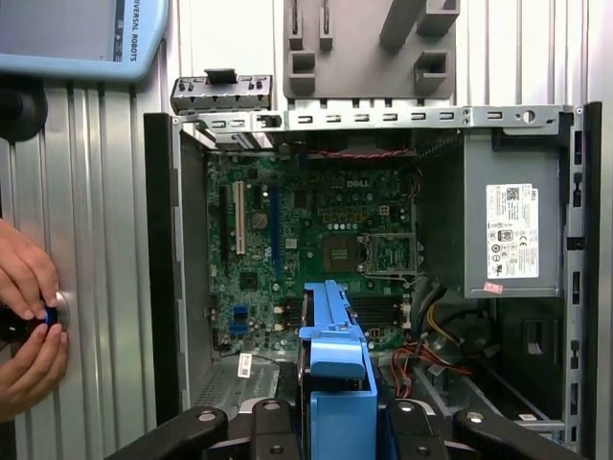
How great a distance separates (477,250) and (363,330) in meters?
0.192

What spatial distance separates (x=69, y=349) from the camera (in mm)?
489

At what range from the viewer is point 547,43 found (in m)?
0.456

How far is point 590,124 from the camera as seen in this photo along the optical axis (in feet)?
0.955

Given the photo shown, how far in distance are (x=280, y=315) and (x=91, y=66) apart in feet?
1.199

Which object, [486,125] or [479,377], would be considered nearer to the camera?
[486,125]

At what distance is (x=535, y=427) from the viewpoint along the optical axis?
0.311 metres

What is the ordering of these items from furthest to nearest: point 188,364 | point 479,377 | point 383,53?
point 383,53
point 479,377
point 188,364

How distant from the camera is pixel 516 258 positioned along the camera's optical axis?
311 millimetres

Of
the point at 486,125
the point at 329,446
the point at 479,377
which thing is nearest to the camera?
the point at 329,446

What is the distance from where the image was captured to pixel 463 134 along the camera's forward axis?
30.9 centimetres

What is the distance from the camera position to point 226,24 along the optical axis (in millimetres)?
462

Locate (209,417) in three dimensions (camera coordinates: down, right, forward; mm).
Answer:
(51, -27, 105)

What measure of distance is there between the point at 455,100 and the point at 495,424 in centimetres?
43.8

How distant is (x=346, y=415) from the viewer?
11.9 cm

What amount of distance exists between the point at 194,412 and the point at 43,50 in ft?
1.667

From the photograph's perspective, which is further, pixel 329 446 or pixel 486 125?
pixel 486 125

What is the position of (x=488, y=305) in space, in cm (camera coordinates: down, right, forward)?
(8.6, 22.3, 46.4)

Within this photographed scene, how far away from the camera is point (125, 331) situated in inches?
19.17

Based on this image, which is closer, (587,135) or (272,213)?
(587,135)

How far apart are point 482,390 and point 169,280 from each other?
327mm

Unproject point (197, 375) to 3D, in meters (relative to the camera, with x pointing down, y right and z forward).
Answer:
(0.141, -0.110, 0.380)

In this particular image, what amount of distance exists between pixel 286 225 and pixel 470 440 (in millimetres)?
366
